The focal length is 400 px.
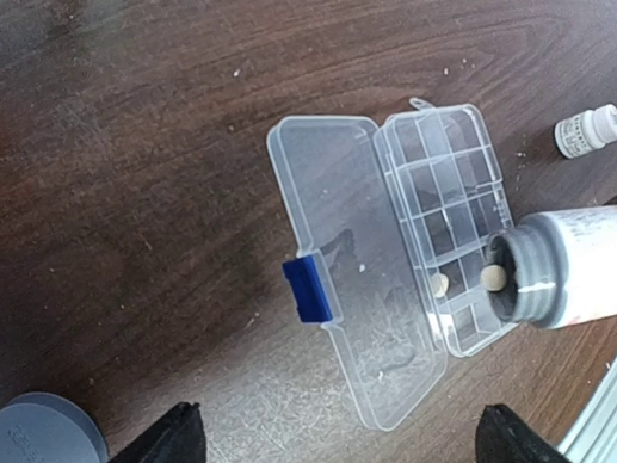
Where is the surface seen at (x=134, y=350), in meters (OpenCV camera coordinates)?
(-0.072, 0.049, 0.151)

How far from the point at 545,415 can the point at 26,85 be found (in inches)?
14.16

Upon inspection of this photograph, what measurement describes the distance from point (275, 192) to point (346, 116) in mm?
56

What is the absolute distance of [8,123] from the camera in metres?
0.140

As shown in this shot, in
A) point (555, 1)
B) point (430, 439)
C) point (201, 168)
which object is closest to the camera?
point (201, 168)

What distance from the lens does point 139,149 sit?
0.161 metres

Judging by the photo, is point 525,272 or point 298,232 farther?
point 298,232

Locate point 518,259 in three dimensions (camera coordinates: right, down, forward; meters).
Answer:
(0.081, 0.011, 0.141)

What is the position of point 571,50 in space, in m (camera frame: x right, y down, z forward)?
(0.241, -0.168, 0.290)

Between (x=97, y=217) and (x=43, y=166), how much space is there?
34 millimetres

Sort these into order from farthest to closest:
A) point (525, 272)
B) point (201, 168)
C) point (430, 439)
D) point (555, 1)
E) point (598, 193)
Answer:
point (555, 1)
point (598, 193)
point (430, 439)
point (201, 168)
point (525, 272)

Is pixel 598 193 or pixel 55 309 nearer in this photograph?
pixel 55 309

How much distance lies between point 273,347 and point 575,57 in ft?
1.174

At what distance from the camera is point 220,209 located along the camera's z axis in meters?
0.170

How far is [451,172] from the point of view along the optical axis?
8.44 inches

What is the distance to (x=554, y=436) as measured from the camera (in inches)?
8.93

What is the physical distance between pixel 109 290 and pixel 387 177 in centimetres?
14.1

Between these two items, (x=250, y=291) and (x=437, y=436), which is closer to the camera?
(x=250, y=291)

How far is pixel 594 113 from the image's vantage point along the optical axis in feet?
0.737

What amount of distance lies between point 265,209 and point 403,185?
0.242ft

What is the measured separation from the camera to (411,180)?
0.204 metres

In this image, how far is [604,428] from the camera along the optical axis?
0.249 meters

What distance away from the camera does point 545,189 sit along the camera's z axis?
0.808 ft
